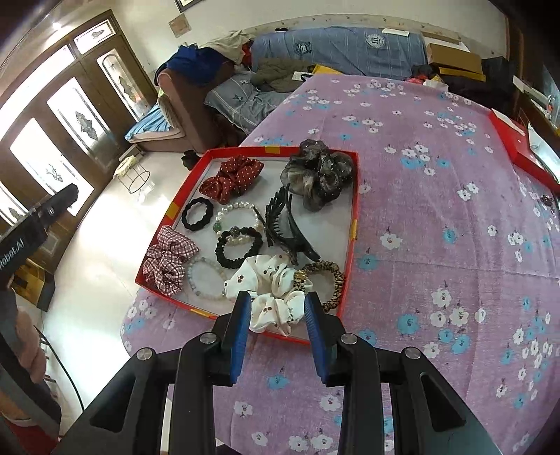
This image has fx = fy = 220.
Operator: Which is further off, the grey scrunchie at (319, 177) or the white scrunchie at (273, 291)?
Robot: The grey scrunchie
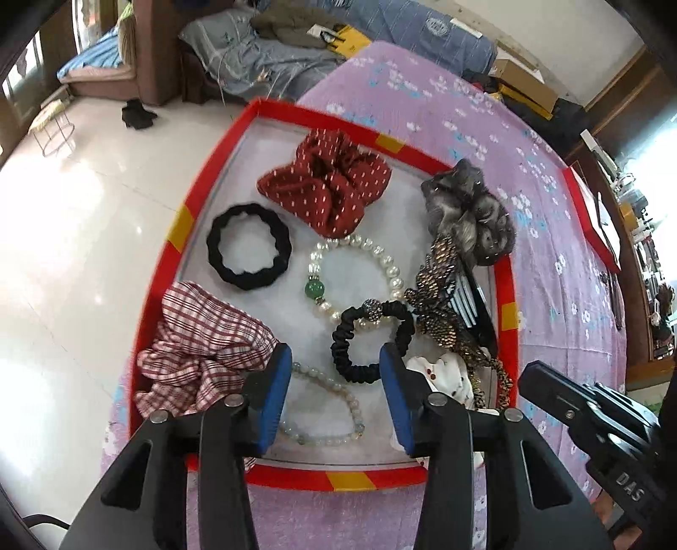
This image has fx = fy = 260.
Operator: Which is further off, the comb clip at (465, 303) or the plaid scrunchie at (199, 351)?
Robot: The comb clip
